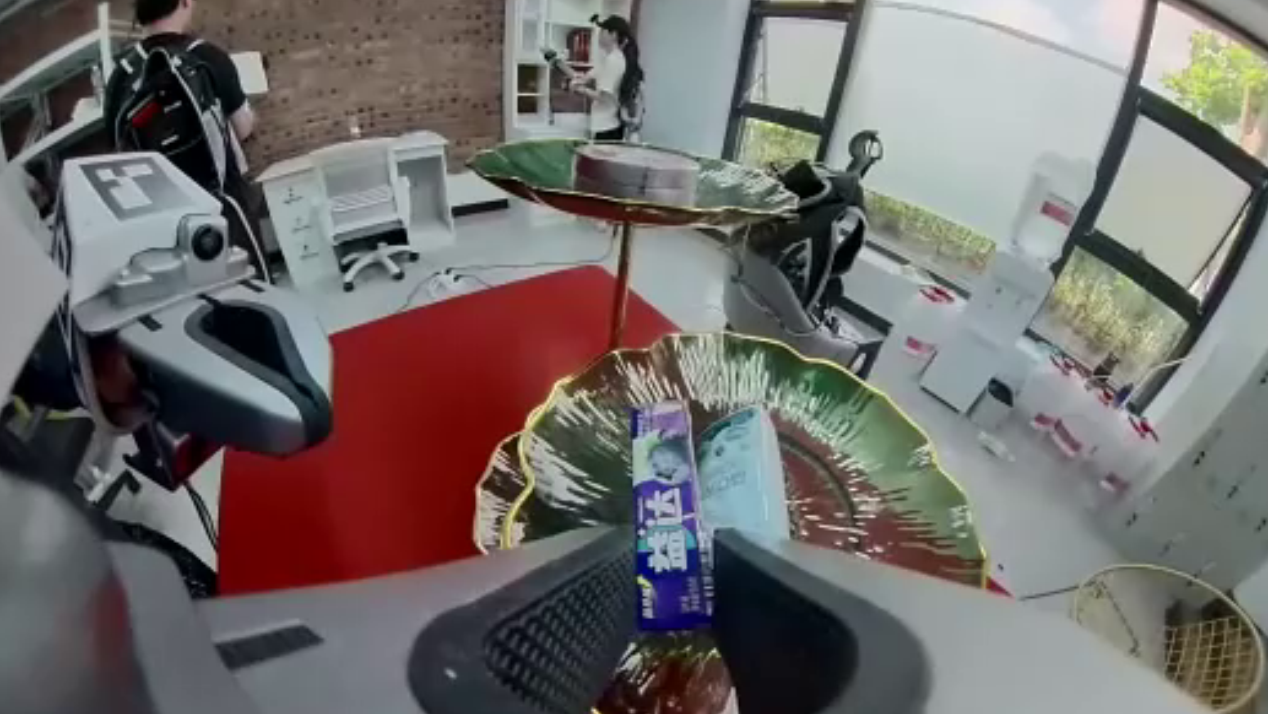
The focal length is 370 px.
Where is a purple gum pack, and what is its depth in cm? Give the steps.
Position in the image: (668, 528)
Endpoints: (634, 518), (698, 514)
Size in pixels = sqrt((698 - 634)**2 + (518 - 514)**2) = 64 px
Physical size ~ 1.9 cm
Distance = focal length * physical size / size in pixels = 370 * 1.9 / 64 = 11.0 cm
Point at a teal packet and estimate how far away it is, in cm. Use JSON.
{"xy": [746, 472], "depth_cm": 13.4}
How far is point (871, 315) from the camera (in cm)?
229.7
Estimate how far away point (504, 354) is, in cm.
45.5
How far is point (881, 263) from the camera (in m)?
2.204
